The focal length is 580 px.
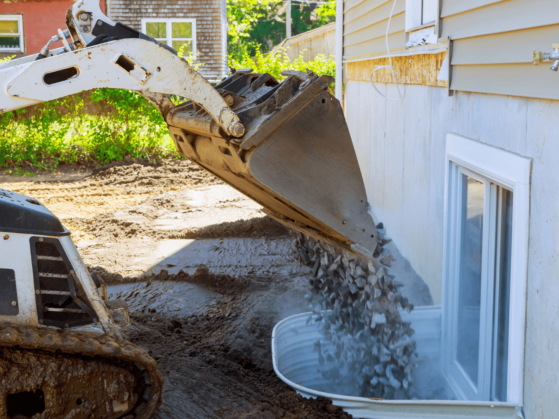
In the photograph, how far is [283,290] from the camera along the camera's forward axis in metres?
6.13

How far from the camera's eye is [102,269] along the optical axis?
696 centimetres

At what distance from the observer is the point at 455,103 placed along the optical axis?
4.25 meters

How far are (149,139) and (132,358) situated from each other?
36.5 feet

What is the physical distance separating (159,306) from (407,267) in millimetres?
2550

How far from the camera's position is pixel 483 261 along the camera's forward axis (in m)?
3.74

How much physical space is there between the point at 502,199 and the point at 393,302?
107cm

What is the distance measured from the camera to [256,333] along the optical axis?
200 inches

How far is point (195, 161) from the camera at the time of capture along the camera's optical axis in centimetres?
435

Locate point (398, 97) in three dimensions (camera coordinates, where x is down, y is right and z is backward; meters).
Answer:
(-1.19, 1.27, -6.26)

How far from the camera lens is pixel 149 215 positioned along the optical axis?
9616mm

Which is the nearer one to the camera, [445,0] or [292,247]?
[445,0]

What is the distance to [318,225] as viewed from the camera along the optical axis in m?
3.62

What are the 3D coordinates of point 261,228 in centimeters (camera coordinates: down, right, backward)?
(28, -26, -861)

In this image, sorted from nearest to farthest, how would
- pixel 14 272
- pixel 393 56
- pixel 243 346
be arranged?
pixel 14 272 → pixel 243 346 → pixel 393 56

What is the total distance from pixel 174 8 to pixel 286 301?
601 inches

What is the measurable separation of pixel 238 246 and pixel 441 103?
4.06m

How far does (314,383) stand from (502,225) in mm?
1925

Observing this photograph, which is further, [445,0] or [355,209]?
[445,0]

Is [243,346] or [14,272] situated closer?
[14,272]

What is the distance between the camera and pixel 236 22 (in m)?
31.3

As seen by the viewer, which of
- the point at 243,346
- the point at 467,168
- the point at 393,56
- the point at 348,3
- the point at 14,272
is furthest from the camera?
the point at 348,3

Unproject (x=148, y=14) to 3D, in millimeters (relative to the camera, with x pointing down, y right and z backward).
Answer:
(-6270, -4201, -18672)
